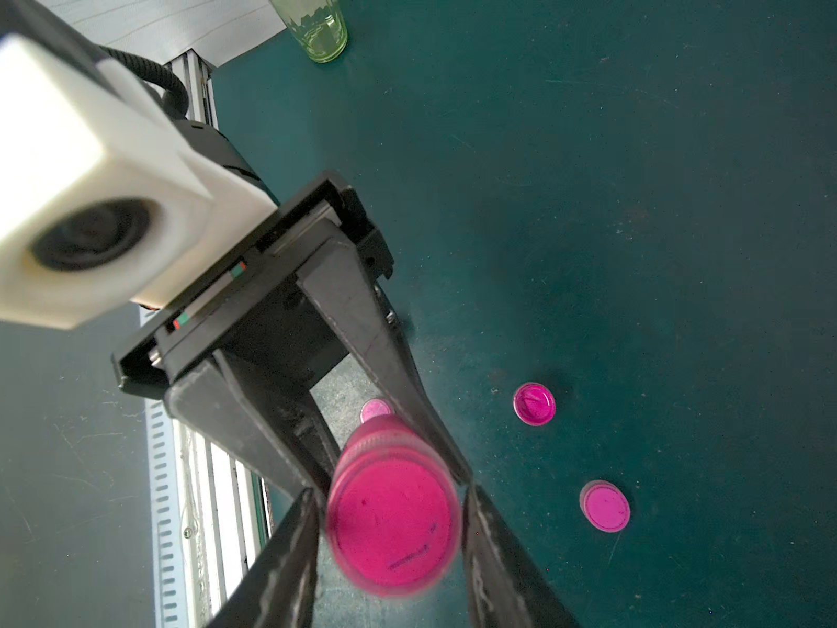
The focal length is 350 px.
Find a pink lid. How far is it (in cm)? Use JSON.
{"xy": [601, 500], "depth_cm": 28.5}
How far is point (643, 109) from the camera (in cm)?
34.6
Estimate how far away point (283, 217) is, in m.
0.124
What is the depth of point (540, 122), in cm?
37.2
